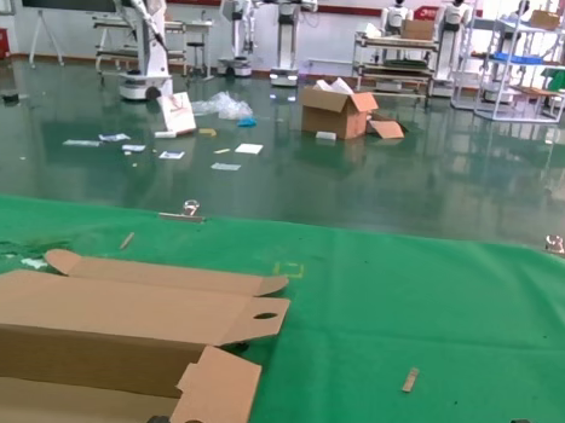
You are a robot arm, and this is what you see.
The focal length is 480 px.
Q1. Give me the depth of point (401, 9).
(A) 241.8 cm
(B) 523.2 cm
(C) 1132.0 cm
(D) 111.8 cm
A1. (B) 523.2 cm

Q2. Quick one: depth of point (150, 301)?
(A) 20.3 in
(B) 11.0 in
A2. (A) 20.3 in

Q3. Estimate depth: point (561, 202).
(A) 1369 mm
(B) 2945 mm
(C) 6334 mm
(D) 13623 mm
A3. (B) 2945 mm

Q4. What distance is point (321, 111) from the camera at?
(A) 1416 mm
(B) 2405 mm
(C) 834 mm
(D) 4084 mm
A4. (D) 4084 mm

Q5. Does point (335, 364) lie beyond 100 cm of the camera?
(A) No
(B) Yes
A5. (A) No

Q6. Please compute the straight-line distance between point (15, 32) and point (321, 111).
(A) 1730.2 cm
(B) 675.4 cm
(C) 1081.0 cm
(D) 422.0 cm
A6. (D) 422.0 cm

